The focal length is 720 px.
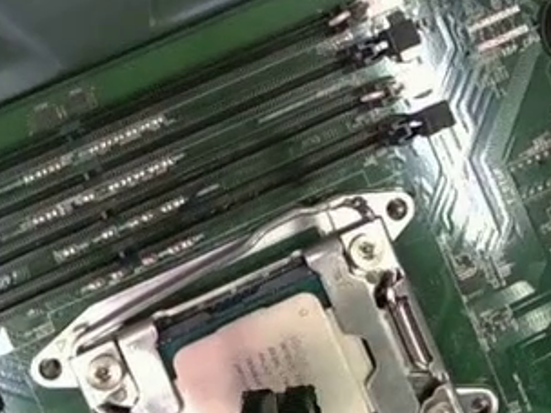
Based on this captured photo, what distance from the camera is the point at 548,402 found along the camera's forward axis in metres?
0.198

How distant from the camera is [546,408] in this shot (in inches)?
7.80

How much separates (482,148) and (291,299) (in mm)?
63

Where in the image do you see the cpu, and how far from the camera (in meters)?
[262,368], 0.177 meters

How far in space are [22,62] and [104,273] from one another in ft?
0.194

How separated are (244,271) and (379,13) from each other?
6.9 centimetres

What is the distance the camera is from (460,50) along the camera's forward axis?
0.186 metres

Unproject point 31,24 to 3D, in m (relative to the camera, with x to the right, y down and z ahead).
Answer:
(-0.039, -0.029, 0.112)

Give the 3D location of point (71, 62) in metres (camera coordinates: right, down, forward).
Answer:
(-0.046, -0.033, 0.160)

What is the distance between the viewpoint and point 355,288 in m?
0.180

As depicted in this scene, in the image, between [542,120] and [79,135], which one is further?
[542,120]

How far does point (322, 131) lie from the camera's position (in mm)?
179

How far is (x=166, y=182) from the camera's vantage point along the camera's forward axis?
0.574 feet

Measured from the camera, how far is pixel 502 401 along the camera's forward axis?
19.6 cm

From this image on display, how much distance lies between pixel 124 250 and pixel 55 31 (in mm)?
66

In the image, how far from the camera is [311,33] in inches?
6.93
